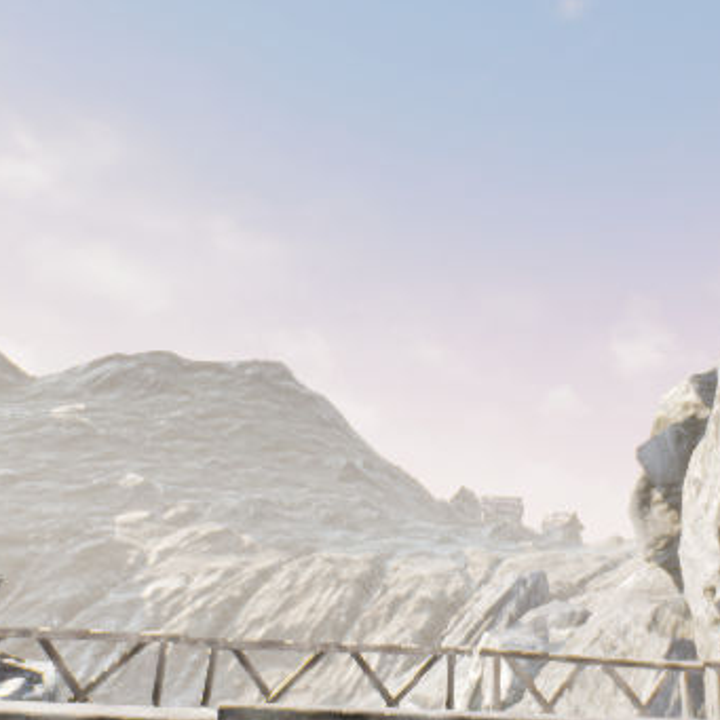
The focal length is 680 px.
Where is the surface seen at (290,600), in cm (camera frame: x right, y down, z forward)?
(-507, 1831, 5812)

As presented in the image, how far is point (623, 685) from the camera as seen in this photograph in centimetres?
834

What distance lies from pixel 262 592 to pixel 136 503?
28576mm

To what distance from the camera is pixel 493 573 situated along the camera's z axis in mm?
64583

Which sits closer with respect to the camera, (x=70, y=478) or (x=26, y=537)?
(x=26, y=537)

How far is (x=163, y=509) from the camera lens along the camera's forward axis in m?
80.9

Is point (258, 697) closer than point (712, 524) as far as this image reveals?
No

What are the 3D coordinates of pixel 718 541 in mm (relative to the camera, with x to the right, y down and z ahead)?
(10690, 5249, 20125)

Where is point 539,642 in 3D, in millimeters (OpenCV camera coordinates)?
(8408, 12608, 32763)

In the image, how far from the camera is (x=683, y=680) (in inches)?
337

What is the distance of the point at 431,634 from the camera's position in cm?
5220

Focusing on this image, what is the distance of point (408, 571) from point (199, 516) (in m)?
28.0

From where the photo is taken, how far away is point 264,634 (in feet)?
174

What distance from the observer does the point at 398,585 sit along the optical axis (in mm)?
59588

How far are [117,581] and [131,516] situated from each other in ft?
55.3

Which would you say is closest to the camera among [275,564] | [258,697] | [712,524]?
[712,524]

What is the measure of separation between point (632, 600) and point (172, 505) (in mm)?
62462

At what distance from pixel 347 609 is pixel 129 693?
52.6ft

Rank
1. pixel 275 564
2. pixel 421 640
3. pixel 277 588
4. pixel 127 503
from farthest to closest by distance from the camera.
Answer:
pixel 127 503, pixel 275 564, pixel 277 588, pixel 421 640

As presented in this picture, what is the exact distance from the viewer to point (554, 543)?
80817 millimetres

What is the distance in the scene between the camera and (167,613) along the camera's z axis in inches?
2222

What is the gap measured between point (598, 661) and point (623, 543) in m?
75.7

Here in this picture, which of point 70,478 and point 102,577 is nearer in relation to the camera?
point 102,577
